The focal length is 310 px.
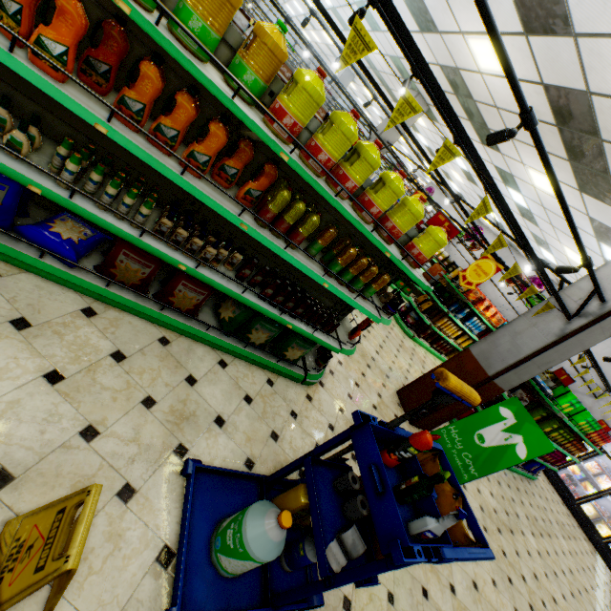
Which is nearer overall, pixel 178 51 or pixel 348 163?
pixel 178 51

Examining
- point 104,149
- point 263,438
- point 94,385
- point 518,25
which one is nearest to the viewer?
point 94,385

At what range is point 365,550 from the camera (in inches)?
75.1

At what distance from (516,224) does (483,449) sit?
3427mm

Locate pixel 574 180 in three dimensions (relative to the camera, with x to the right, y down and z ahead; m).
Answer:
(5.53, -2.56, 6.29)

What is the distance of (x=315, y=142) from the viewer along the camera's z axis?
7.18 ft

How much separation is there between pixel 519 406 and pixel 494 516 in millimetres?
2431

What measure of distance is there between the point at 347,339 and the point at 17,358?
10.1 feet

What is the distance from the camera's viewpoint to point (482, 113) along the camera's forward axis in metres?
7.49

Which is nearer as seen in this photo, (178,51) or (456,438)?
(178,51)

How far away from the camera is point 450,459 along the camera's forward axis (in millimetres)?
4828

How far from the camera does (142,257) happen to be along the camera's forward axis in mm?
2504

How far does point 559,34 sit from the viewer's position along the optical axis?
3.98 m

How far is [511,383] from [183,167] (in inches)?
218

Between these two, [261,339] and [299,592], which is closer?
[299,592]

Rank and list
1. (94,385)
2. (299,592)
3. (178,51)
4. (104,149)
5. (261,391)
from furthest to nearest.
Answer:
(261,391) > (104,149) > (94,385) > (299,592) > (178,51)

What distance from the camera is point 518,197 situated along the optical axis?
9.72m

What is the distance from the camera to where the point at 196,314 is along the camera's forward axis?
3047mm

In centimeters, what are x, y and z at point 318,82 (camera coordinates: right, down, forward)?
(8, -144, 197)

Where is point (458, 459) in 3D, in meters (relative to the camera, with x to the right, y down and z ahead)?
(2.39, 2.40, 4.76)

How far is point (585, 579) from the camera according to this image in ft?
22.5

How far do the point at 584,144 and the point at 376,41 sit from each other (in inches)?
318

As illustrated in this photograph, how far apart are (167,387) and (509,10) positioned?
664 centimetres
